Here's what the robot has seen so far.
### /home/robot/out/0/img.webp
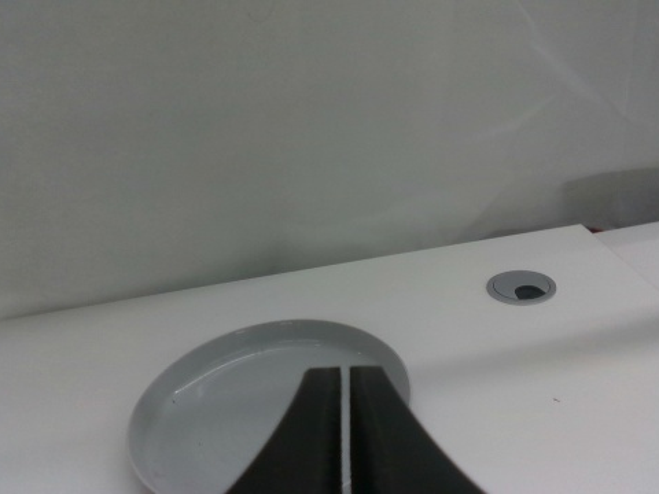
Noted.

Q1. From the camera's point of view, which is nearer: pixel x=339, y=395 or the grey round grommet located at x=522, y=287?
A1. Pixel x=339, y=395.

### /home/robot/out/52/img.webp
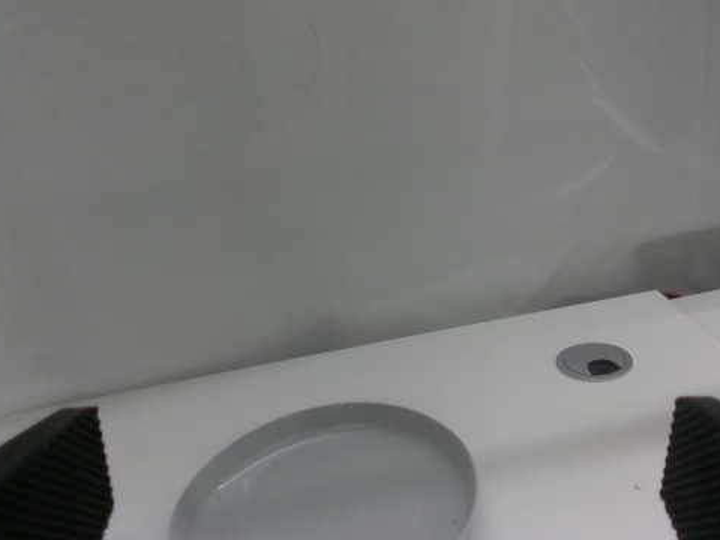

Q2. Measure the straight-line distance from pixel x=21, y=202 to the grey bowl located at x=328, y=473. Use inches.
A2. Approx. 13.0 inches.

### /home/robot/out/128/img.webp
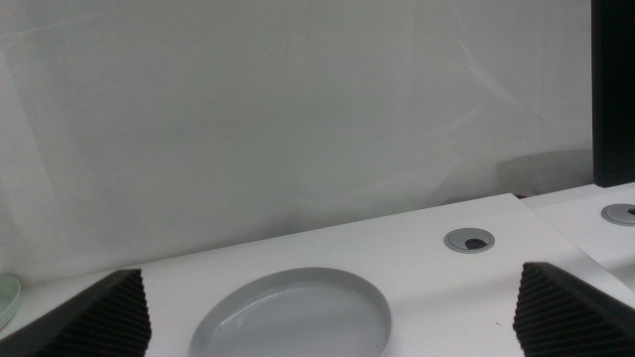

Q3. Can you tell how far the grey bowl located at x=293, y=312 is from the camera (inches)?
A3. Approx. 18.0 inches.

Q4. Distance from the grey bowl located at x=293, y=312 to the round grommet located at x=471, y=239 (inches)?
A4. Approx. 9.3 inches.

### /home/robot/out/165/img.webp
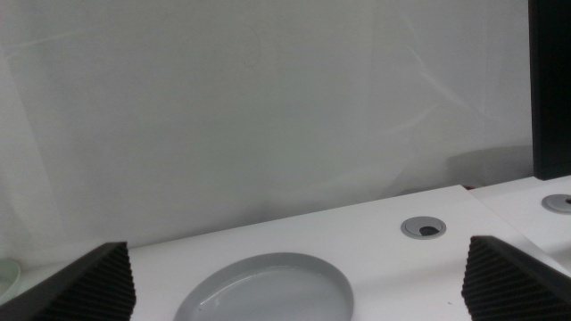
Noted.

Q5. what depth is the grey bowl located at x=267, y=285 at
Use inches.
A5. Approx. 18.5 inches.

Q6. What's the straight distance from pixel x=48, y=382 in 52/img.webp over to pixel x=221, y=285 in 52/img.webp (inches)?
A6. Approx. 7.0 inches.

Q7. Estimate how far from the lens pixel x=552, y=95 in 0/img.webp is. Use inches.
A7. Approx. 24.5 inches.

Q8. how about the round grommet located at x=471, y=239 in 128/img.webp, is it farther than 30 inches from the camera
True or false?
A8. False.

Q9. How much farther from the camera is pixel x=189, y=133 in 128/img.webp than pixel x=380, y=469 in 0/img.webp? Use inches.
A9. 19.4 inches.

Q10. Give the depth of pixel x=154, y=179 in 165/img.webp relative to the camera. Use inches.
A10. Approx. 23.4 inches.

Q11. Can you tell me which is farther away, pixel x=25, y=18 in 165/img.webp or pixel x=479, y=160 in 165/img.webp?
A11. Pixel x=479, y=160 in 165/img.webp.

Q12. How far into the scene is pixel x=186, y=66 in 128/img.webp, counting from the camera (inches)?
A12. Approx. 21.4 inches.

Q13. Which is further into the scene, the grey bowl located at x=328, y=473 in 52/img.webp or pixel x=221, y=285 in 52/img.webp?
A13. Pixel x=221, y=285 in 52/img.webp.

